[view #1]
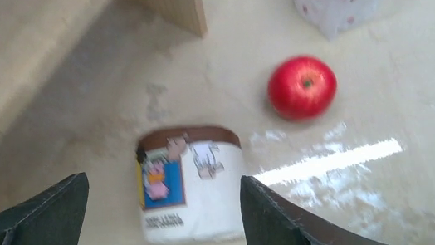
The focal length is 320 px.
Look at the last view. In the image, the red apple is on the right.
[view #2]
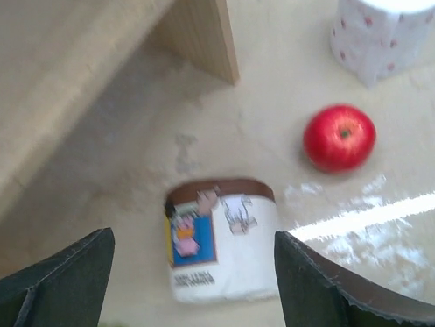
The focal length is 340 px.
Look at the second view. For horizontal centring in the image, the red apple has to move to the left.
